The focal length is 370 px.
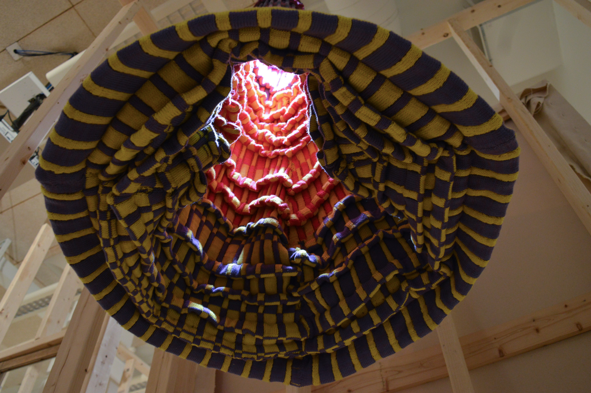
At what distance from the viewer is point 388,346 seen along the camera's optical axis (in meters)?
0.63

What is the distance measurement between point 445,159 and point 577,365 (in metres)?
0.61

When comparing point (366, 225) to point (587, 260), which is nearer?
point (366, 225)

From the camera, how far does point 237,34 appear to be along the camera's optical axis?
15.6 inches

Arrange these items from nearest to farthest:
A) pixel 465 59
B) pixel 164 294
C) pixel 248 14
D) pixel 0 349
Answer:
pixel 248 14 < pixel 164 294 < pixel 465 59 < pixel 0 349

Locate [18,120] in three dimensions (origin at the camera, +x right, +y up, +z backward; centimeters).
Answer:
(-133, 37, -179)

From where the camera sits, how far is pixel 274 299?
2.25 feet

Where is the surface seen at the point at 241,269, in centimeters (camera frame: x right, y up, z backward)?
(-10, -14, -71)

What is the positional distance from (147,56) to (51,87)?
1847mm

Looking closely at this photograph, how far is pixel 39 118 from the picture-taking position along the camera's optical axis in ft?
2.49

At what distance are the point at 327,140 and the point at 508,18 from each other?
6.07 ft

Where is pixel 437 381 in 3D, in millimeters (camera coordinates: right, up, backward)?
(327, -427, -861)

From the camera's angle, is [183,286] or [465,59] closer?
[183,286]

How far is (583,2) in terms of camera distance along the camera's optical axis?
3.28 feet

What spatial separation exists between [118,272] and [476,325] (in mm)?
787

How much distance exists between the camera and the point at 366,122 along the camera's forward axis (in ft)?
1.47

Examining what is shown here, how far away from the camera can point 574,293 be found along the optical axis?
83cm

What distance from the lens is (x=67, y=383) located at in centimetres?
85

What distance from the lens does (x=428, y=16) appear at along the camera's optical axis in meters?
1.85

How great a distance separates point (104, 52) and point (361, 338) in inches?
35.0

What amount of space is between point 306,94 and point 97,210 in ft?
1.10

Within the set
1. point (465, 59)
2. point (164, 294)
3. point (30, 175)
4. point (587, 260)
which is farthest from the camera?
point (30, 175)

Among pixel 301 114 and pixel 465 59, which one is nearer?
pixel 301 114
